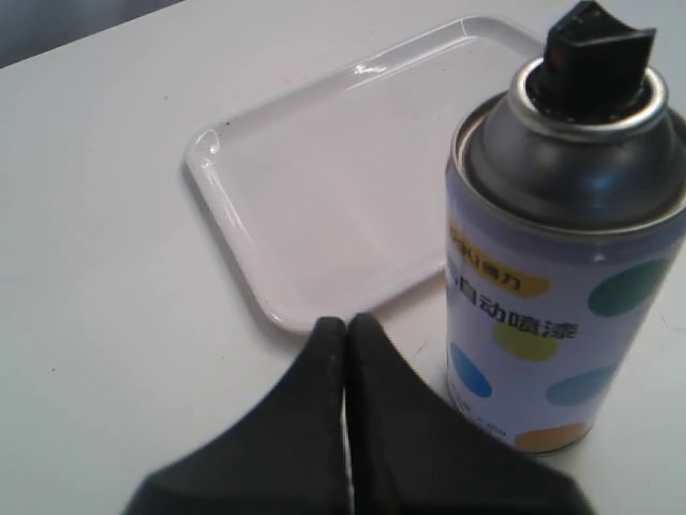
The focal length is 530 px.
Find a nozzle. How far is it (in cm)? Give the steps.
Location: (590, 81)
Opposite edges: (546, 47), (649, 93)
Span in pixels = √((649 - 546)² + (93 - 47)²) = 113 px
Real span ≈ 2.4 cm
Depth = focal length × real span / span in pixels = 530 × 2.4 / 113 = 11.3 cm
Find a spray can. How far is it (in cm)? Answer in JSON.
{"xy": [565, 176], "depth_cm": 11.4}
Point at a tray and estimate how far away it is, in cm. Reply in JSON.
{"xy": [319, 181], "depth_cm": 33.2}
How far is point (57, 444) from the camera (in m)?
0.244
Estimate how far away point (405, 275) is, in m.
0.277
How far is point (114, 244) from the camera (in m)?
0.323
